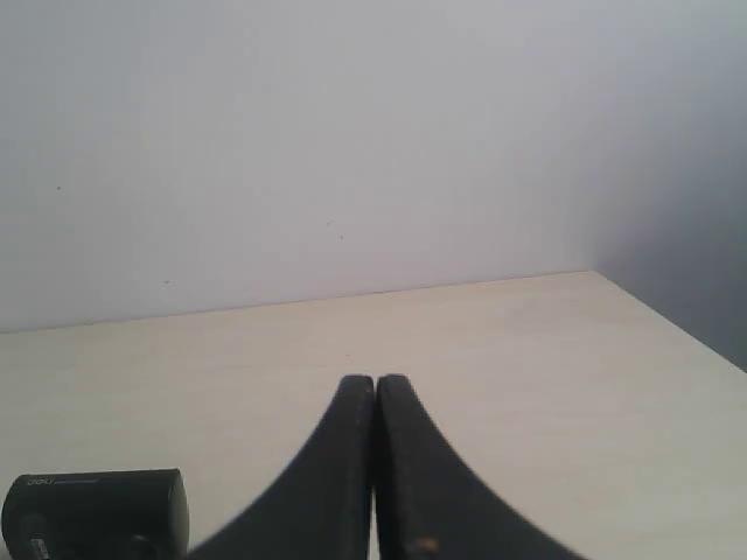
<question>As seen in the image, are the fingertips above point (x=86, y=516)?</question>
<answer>Yes.</answer>
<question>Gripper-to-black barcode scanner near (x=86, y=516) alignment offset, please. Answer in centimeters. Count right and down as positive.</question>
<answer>-15.0, 16.5</answer>
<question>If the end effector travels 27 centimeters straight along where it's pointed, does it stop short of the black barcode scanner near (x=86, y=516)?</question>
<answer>No.</answer>
